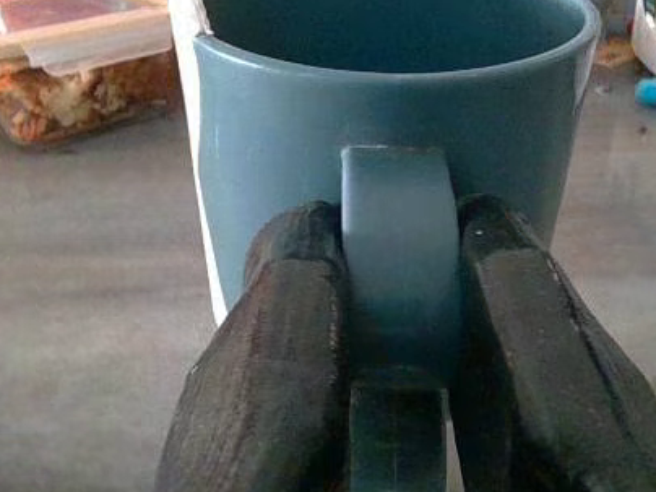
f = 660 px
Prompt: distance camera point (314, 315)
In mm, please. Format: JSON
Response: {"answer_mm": 67}

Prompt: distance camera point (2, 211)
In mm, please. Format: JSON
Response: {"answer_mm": 319}

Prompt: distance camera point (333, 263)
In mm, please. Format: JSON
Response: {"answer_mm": 76}

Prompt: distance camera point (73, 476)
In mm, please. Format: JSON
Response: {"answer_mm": 183}

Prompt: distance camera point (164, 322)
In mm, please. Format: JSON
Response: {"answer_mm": 238}

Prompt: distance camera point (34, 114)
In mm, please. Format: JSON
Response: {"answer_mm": 362}

